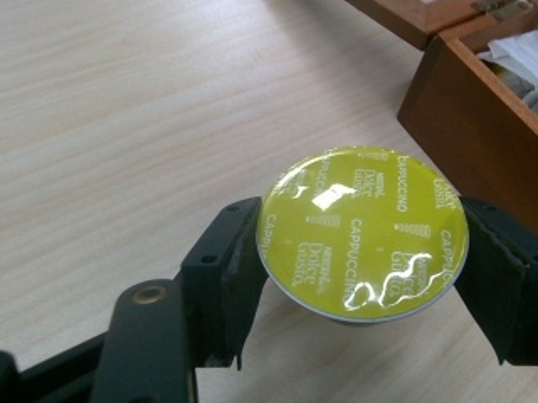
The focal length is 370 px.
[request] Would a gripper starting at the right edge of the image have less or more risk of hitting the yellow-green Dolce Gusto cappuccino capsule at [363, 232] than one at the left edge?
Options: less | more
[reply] more
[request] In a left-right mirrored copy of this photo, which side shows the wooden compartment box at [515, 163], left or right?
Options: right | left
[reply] left
